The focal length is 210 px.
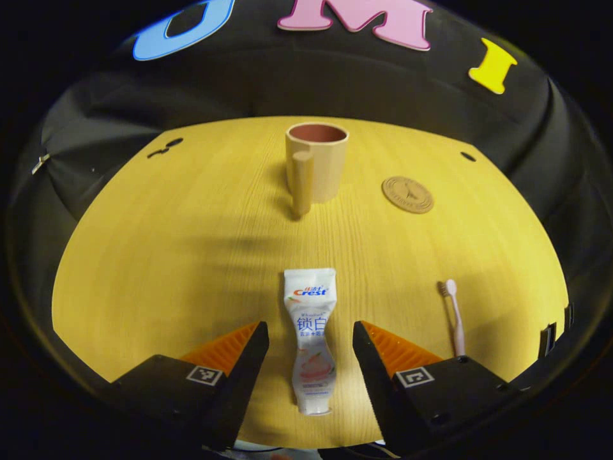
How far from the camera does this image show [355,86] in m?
0.384

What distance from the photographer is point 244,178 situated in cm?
31.6

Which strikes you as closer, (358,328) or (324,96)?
(358,328)

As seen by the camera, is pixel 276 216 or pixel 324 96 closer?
pixel 276 216

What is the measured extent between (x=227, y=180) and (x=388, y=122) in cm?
49.0

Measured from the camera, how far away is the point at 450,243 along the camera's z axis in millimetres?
240

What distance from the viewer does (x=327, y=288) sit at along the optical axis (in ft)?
0.621

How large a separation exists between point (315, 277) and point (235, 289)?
0.285 feet

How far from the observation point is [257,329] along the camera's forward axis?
0.128m

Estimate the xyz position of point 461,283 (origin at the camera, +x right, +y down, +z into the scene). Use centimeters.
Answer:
(20.1, 7.8, 20.0)

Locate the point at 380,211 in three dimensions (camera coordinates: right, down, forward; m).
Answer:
(0.105, -0.031, 0.274)

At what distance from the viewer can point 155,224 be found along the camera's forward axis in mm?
256

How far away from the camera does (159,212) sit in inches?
10.66

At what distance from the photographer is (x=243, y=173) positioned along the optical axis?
32.5 cm

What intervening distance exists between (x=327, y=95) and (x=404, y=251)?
0.474 metres

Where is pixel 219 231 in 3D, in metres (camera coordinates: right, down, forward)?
(-0.112, 0.002, 0.249)

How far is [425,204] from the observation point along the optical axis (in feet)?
0.938

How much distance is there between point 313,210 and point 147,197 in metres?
0.312

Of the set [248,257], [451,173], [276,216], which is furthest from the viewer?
[451,173]

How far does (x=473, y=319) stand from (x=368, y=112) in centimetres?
58.5

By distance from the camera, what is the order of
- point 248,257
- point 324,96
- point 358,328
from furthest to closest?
point 324,96, point 248,257, point 358,328

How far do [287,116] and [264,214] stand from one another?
41.7 centimetres

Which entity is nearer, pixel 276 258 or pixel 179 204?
pixel 276 258
